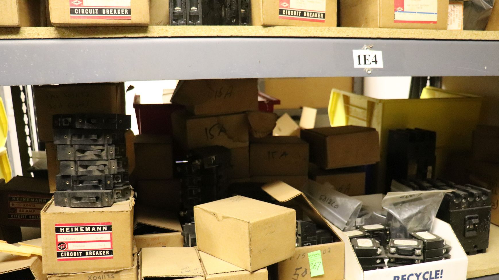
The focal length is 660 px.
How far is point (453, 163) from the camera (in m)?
1.840
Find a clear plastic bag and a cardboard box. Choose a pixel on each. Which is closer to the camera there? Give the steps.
Clear plastic bag: at (412, 211), depth ≈ 149.4 cm
Cardboard box: at (406, 271), depth ≈ 134.6 cm
Comparison: 134.6 < 149.4
Closer: cardboard box
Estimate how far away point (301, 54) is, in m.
1.226
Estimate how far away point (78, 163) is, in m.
1.252
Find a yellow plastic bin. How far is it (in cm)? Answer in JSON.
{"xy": [412, 115], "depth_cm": 187.7}
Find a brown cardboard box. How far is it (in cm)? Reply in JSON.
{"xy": [299, 258], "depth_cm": 137.9}
